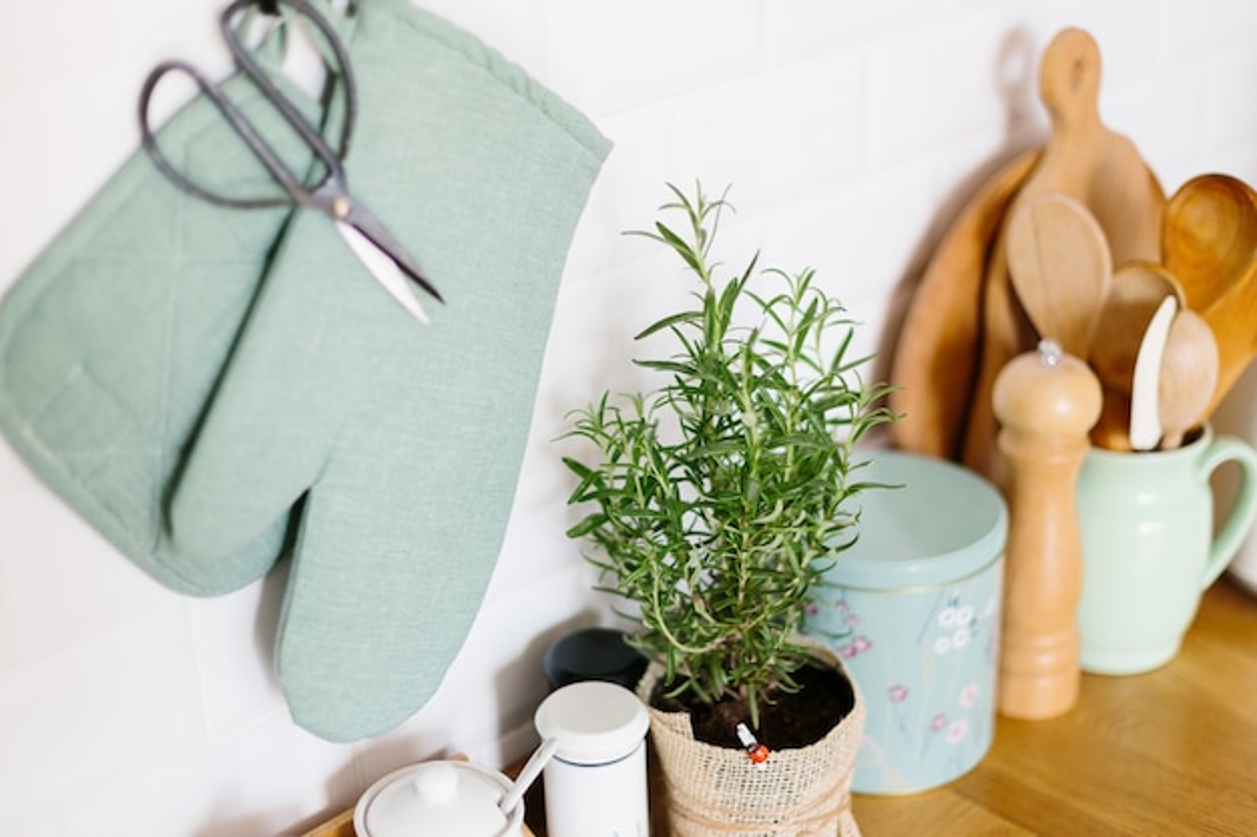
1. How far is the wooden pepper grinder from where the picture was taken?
About 4.6 feet
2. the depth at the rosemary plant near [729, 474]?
About 4.0 feet
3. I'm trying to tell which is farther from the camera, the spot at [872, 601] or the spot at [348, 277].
The spot at [872, 601]
